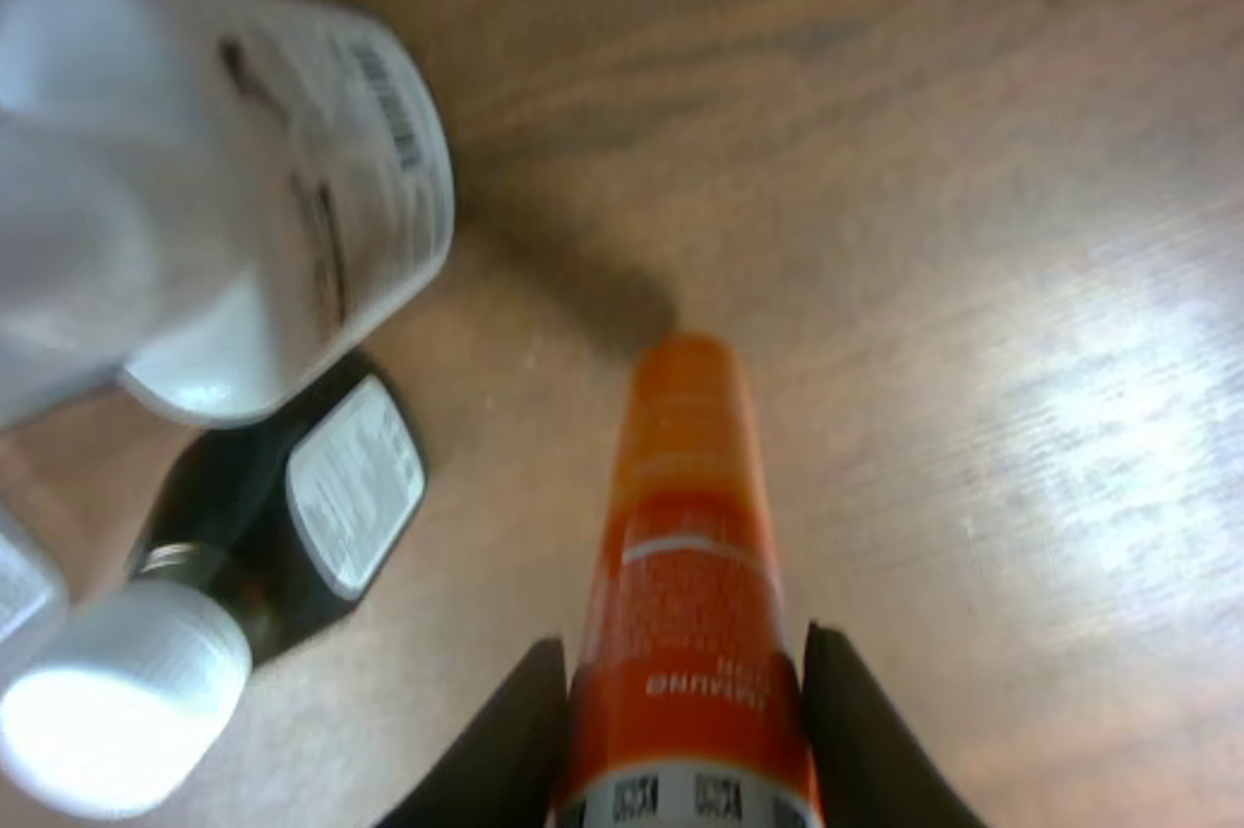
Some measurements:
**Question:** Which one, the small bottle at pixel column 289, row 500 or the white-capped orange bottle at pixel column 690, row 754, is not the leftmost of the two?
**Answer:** the white-capped orange bottle

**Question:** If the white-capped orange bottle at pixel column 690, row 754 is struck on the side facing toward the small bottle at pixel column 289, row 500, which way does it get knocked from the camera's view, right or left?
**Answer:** right

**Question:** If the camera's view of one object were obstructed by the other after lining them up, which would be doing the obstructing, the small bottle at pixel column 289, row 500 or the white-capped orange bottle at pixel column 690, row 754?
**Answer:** the white-capped orange bottle

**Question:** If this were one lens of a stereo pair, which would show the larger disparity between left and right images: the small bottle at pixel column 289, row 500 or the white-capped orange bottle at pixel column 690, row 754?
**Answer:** the white-capped orange bottle

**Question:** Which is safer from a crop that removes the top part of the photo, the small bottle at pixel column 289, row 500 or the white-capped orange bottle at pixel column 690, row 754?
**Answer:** the white-capped orange bottle

